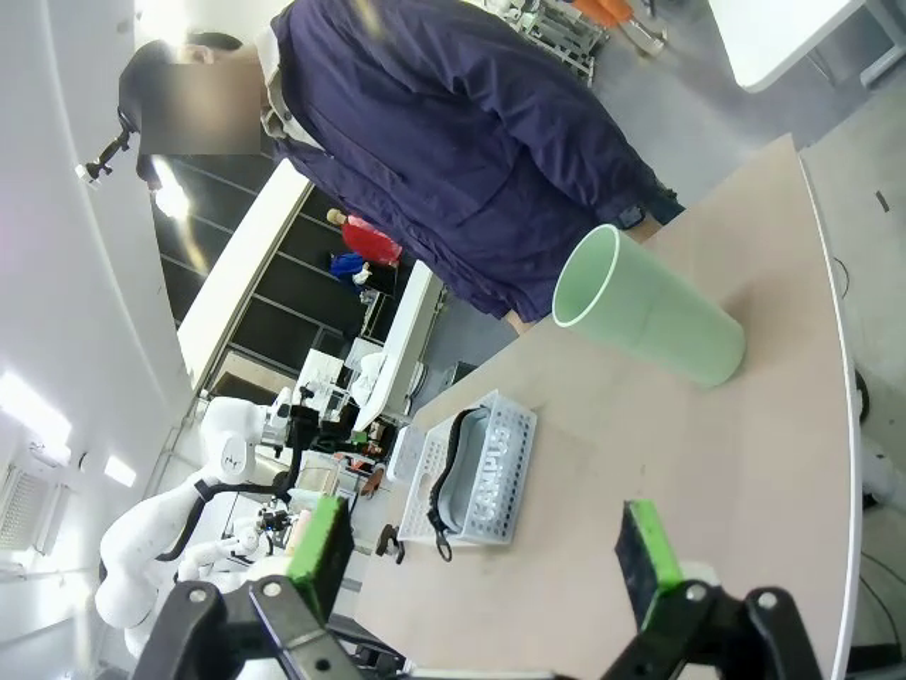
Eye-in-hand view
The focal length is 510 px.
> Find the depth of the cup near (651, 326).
0.366 metres.
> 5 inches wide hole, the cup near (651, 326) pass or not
Yep.
